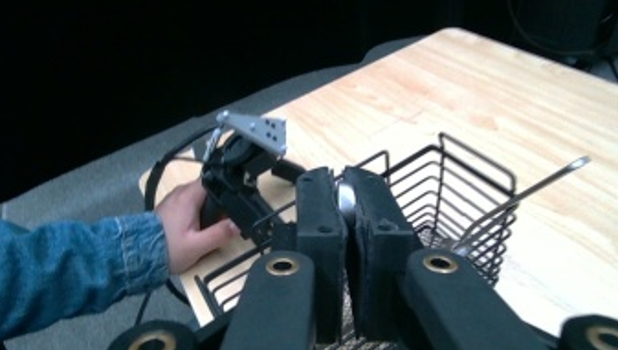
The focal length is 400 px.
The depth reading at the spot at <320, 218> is 0.3 feet.
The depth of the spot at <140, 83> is 4.5 feet.
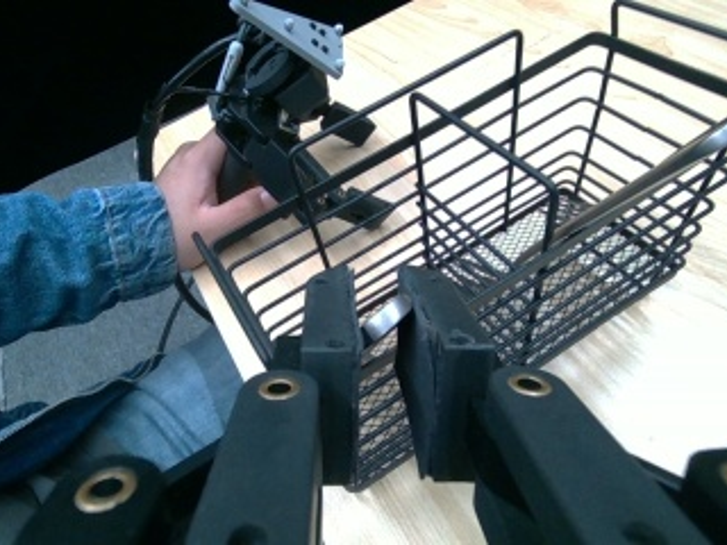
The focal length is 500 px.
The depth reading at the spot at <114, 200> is 1.0 feet.
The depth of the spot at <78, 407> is 1.0 feet.
